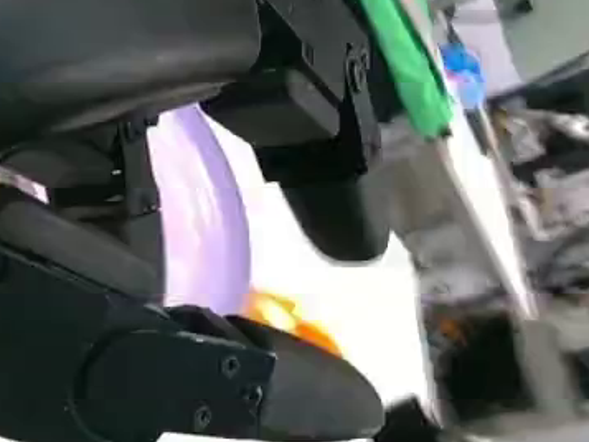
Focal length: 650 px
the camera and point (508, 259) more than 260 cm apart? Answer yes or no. No.
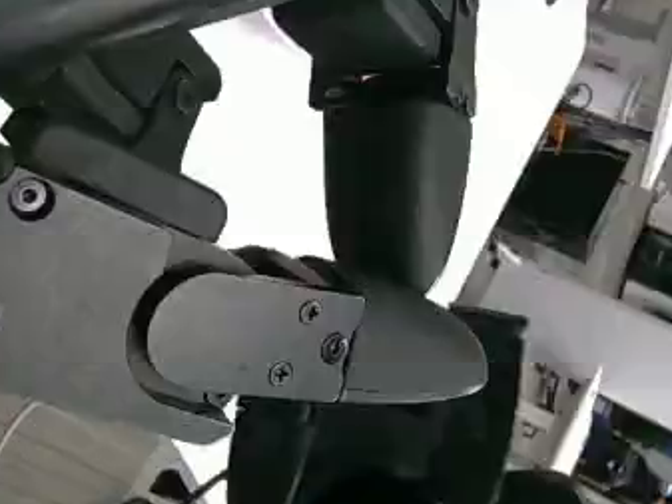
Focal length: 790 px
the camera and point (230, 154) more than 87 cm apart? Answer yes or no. No.
